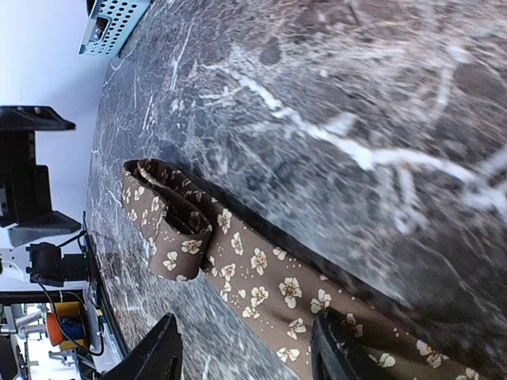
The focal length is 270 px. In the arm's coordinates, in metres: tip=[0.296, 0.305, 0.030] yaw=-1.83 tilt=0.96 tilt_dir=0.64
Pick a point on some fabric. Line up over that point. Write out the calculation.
Fabric: at (277, 294)
Where the gripper would land: (281, 315)
Gap right in the picture ~ -0.002 m
Gap up in the picture ~ 0.009 m
Picture right, in the arm's axes = (cos(yaw), sin(yaw)) = (cos(-1.83), sin(-1.83)) = (-0.256, -0.967)
Picture up, in the arm's axes = (-sin(yaw), cos(yaw)) = (0.967, -0.256)
Move = gap right * picture right + gap up * picture up = -0.002 * (-0.256, -0.967) + 0.009 * (0.967, -0.256) = (0.009, 0.000) m
Target = tip + move = (0.296, 0.305) + (0.009, 0.000) = (0.305, 0.305) m
Length of the move = sqrt(0.009**2 + 0.000**2) = 0.009 m
Lined up before moving (within 0.02 m)? 0.009 < 0.02, so yes
